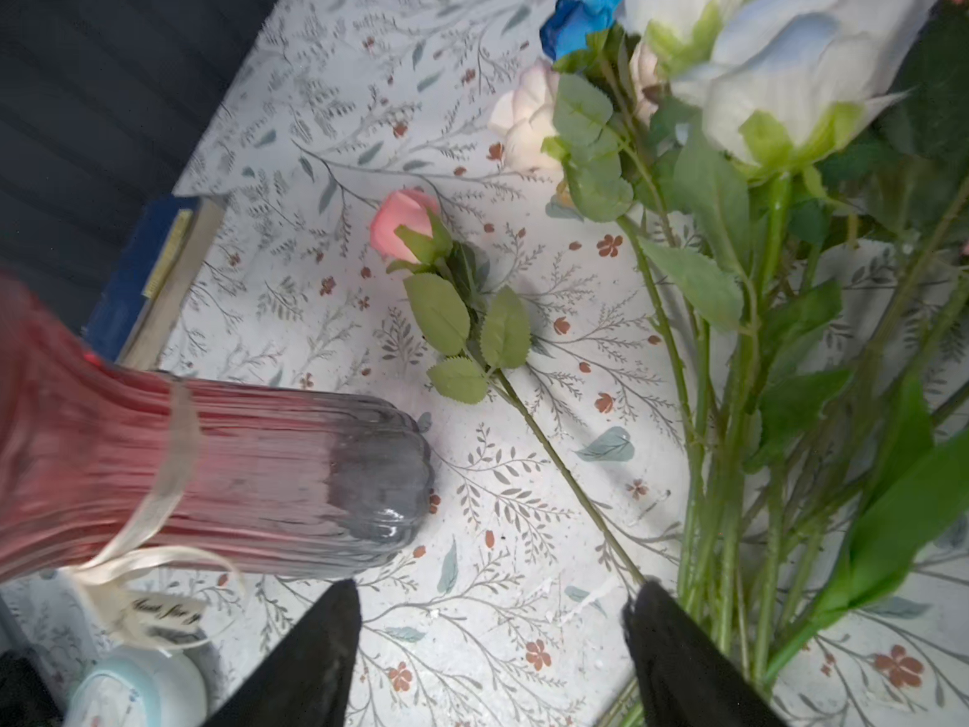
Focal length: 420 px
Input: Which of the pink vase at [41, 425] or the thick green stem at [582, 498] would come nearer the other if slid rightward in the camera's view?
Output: the pink vase
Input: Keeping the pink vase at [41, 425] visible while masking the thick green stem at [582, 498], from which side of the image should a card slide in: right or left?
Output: right
